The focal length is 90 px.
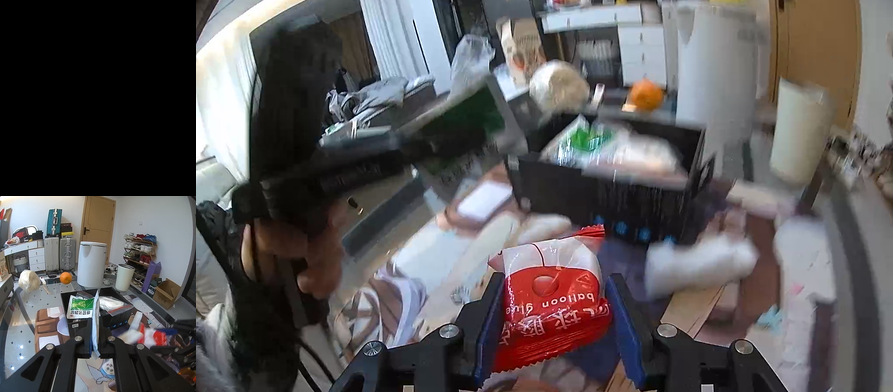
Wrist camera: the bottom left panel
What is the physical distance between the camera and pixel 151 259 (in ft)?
4.302

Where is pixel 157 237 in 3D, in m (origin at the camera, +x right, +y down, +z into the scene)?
(1.107, -1.047, 1.214)

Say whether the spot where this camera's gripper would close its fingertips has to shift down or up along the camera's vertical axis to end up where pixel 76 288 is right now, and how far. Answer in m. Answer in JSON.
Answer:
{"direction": "up", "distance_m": 0.065}

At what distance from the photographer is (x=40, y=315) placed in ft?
0.842

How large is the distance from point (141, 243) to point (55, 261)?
1.739 m

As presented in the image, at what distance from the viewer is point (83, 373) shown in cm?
13.6

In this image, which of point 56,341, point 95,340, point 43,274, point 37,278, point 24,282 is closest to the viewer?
point 95,340

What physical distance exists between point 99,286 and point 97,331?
16.47 inches

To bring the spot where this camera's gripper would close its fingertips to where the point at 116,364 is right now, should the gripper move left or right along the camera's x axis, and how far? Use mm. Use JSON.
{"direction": "right", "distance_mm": 17}

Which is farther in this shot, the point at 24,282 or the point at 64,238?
the point at 64,238

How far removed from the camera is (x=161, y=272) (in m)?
1.352

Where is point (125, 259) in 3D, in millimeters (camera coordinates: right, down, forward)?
(631, -800, 1974)

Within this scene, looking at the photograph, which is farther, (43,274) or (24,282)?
(43,274)

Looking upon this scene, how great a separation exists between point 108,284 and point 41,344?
44.3 cm

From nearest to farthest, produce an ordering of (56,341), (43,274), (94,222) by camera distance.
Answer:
(56,341)
(43,274)
(94,222)

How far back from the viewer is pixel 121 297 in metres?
0.276

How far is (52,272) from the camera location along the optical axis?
1.725 meters

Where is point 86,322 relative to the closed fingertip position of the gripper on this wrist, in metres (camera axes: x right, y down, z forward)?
(-0.020, 0.021, 0.053)

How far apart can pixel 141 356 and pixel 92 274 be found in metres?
0.419

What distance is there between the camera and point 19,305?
0.278 m

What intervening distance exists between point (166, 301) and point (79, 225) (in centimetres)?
242.7

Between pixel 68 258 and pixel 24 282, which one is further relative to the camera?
pixel 68 258

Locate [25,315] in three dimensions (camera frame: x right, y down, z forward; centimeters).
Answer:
(-24.9, 7.5, 24.2)

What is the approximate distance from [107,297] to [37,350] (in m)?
0.240

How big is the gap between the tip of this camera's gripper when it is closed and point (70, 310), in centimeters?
12.0

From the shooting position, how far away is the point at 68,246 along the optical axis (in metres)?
1.594

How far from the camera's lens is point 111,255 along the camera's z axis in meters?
2.595
